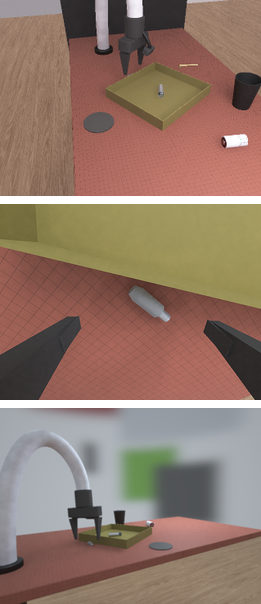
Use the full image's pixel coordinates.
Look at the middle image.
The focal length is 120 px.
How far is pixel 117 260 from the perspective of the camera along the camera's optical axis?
9.8 cm

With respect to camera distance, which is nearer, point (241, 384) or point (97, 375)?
point (97, 375)

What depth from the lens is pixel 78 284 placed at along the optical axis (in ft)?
0.356

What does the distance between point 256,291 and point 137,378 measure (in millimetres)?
174

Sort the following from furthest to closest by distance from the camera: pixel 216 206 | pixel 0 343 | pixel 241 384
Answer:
1. pixel 241 384
2. pixel 0 343
3. pixel 216 206

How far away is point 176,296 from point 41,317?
141mm

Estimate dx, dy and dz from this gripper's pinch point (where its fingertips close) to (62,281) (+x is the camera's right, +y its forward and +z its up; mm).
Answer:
(-72, 11, 37)

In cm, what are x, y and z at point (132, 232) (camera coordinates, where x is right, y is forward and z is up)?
(0.1, 9.0, 5.4)

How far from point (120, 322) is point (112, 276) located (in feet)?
0.166

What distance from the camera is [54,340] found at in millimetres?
66

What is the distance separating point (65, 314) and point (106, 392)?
5.53 inches

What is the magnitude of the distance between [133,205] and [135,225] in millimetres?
12

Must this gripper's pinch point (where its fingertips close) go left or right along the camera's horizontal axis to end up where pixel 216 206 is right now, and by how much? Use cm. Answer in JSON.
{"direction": "right", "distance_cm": 5.4}

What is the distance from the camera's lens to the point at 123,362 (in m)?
0.153

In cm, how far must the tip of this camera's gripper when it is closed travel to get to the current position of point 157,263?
5.4

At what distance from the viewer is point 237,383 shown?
0.181m

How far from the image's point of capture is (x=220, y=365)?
0.532 feet

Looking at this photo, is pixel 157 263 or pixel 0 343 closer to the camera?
pixel 157 263

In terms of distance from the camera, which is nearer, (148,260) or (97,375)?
(148,260)

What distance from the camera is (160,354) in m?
0.150

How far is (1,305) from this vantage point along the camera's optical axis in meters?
0.115

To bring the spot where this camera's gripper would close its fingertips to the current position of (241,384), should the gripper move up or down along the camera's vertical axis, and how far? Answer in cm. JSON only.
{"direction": "down", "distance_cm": 11.1}

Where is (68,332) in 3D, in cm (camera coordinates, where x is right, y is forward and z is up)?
(-4.1, 7.8, -2.0)

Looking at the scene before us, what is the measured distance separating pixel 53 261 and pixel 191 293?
0.131 m

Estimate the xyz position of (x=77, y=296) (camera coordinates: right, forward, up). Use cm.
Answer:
(-5.1, 11.4, 0.5)

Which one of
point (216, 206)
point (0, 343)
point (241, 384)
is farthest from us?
point (241, 384)

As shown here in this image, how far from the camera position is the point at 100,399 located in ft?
0.607
